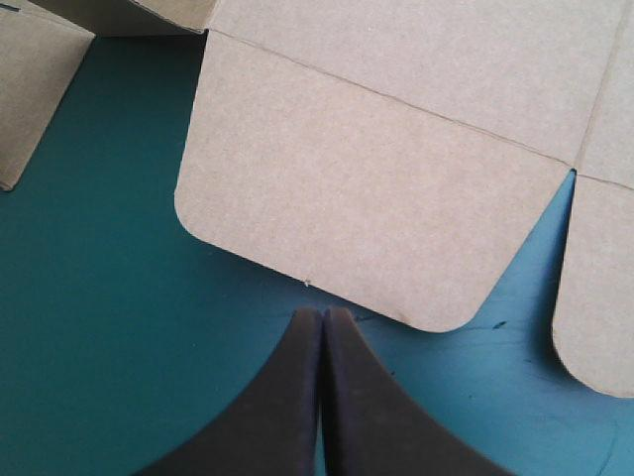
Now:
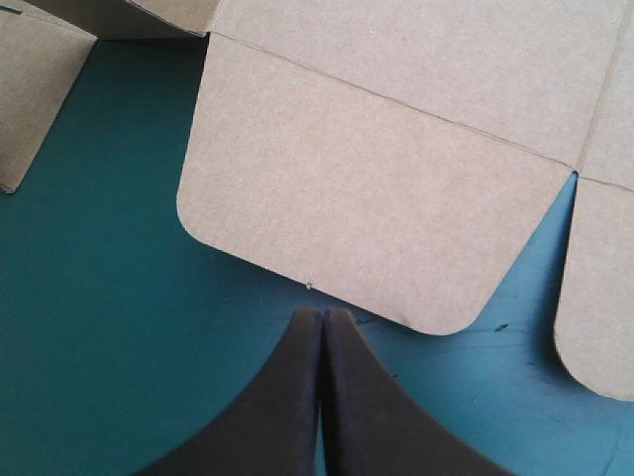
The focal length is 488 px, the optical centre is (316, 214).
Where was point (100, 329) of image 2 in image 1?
[98, 327]
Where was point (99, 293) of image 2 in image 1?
[97, 290]
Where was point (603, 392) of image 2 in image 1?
[601, 389]
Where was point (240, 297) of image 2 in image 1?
[238, 294]
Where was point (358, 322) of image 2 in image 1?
[357, 320]
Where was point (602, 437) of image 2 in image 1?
[600, 435]
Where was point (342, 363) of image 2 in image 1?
on the gripper
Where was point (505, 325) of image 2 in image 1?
[503, 323]
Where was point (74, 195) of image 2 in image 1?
[72, 193]
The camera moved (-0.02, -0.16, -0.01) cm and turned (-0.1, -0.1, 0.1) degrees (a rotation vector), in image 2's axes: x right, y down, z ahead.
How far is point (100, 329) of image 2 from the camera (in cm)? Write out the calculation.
In image 1: (98, 327)
Lens distortion: small
Corrected for the turn = (98, 327) rotated by (0.1, 0.1, -0.1) degrees = (99, 326)
Shift in y = 326 - 329 = -3 px, too small to triangulate
Depth ≈ 24.3 cm
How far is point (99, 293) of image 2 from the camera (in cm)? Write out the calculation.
In image 1: (97, 290)
Lens distortion: small
Corrected for the turn = (97, 290) rotated by (0.1, 0.1, -0.1) degrees = (98, 289)
Shift in y = 289 - 293 = -4 px, too small to triangulate
Depth ≈ 24.8 cm
